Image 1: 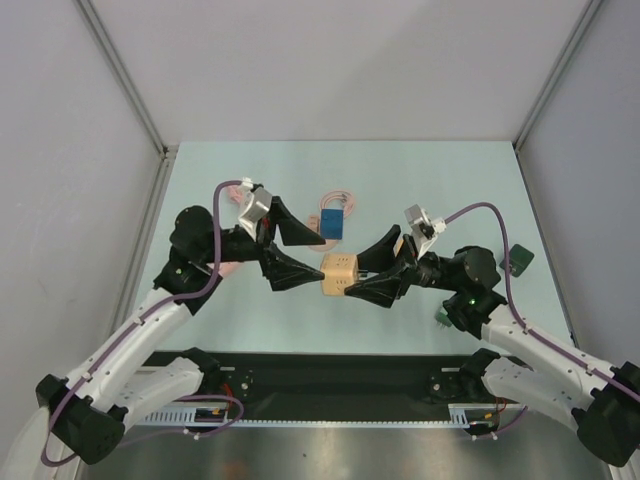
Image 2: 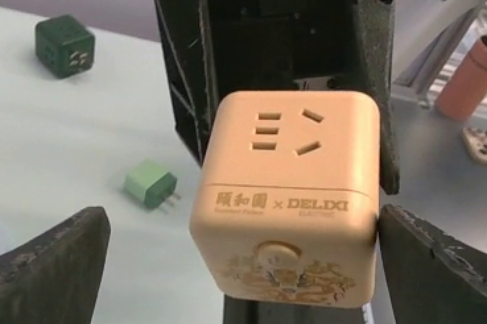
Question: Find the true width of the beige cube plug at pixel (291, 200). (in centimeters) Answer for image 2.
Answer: 5.4cm.

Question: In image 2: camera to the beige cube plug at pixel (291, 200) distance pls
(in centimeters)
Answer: 14.9cm.

